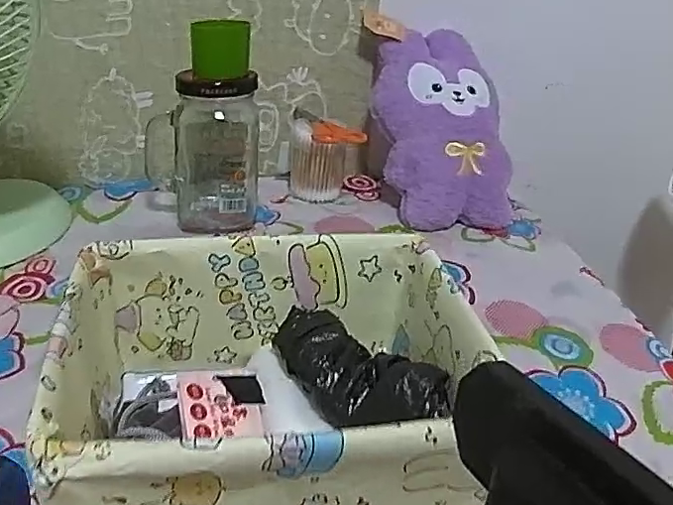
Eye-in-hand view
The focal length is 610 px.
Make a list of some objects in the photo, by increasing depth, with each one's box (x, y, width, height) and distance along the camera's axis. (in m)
black plastic bag: [272, 308, 179, 120]; 0.300 m
green cup: [190, 19, 61, 61]; 0.476 m
glass jar: [145, 69, 115, 164]; 0.510 m
purple plush toy: [372, 30, 141, 200]; 0.553 m
cotton swab container: [289, 114, 78, 88]; 0.589 m

